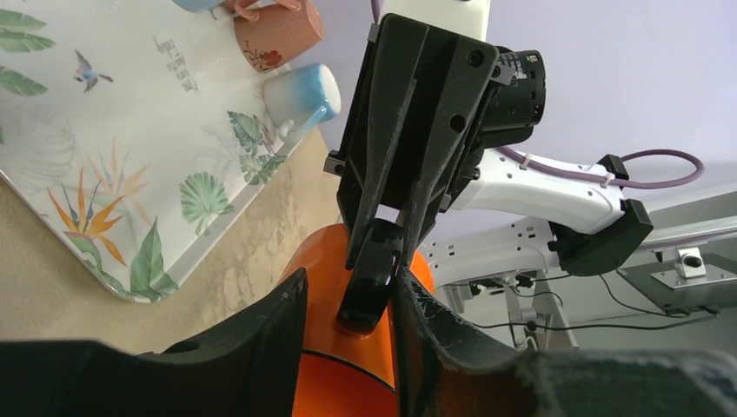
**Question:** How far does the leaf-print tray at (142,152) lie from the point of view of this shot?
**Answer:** 13.0 inches

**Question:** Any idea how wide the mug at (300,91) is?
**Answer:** 4.3 inches

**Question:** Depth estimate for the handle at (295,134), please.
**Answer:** 20.9 inches

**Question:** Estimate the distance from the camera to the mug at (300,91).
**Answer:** 20.7 inches

